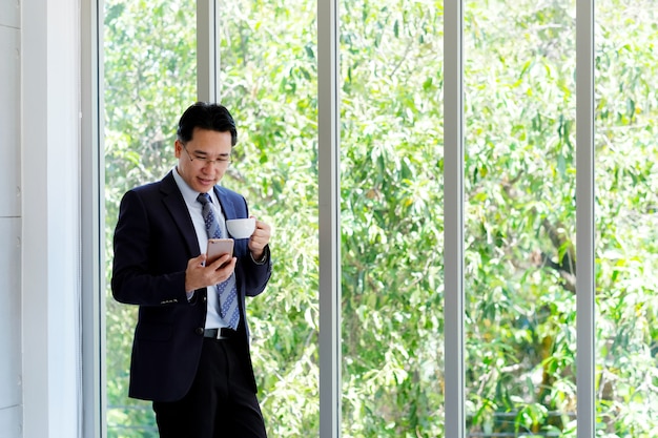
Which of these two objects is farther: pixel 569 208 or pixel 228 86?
pixel 228 86

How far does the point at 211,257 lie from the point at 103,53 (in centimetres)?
196

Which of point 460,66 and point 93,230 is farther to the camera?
point 93,230

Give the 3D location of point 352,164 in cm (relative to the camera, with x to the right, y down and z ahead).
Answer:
(8, -19, 576)

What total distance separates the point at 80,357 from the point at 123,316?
0.76 feet

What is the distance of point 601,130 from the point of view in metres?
5.12

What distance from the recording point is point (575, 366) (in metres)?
5.19

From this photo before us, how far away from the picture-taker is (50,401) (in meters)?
6.18

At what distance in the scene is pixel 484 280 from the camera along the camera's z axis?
541 centimetres

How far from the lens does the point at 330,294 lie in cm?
575

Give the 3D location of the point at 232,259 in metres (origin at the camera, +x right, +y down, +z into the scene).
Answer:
(-0.28, 0.12, 4.87)

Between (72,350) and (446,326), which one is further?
(72,350)

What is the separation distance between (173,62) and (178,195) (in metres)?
1.27

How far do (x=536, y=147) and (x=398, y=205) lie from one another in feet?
1.90

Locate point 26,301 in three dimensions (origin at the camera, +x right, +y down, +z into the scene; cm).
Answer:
(-111, 30, 615)

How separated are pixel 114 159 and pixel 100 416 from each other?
1006mm

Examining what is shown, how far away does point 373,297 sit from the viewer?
18.7 ft

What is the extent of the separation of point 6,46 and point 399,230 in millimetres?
1602

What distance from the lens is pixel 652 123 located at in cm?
500

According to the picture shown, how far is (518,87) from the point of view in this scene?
17.4 feet

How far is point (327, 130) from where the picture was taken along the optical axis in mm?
5740
